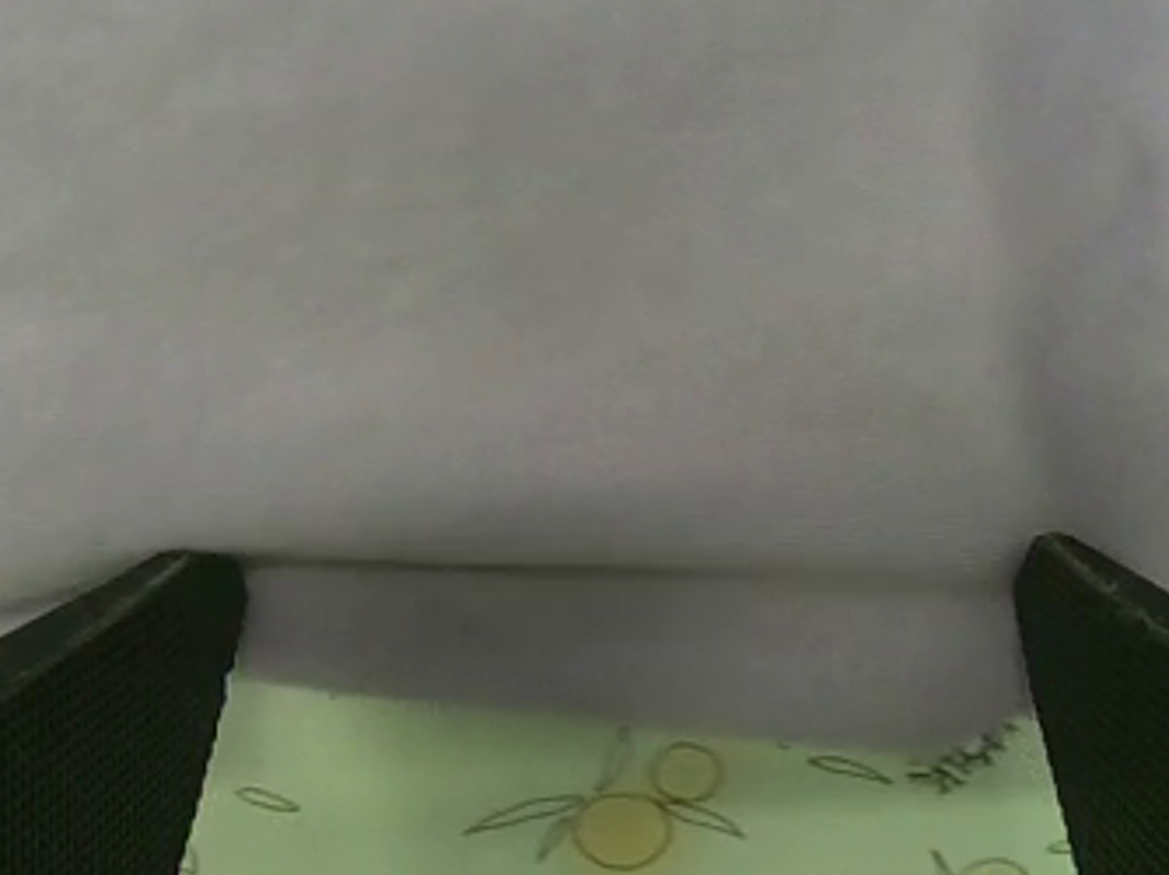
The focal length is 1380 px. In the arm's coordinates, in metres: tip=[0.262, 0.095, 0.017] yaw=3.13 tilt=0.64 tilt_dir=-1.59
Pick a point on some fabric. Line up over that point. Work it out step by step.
Fabric: pixel (743, 82)
Spot straight below the gripper: (625, 556)
Error right in the image ~ 0.011 m
Error up in the image ~ 0.051 m
Image right, in the arm's axes = (cos(yaw), sin(yaw)) = (cos(3.13), sin(3.13)) = (-1.000, 0.012)
Image up, in the arm's axes = (-sin(yaw), cos(yaw)) = (-0.012, -1.000)
Move = error right * image right + error up * image up = 0.011 * (-1.000, 0.012) + 0.051 * (-0.012, -1.000) = (-0.012, -0.051) m
Target = tip + move = (0.262, 0.095) + (-0.012, -0.051) = (0.250, 0.044) m
Length of the move = sqrt((-0.012)**2 + (-0.051)**2) = 0.052 m
Lined up before the move (within 0.02 m)? 0.052 >= 0.02, so no
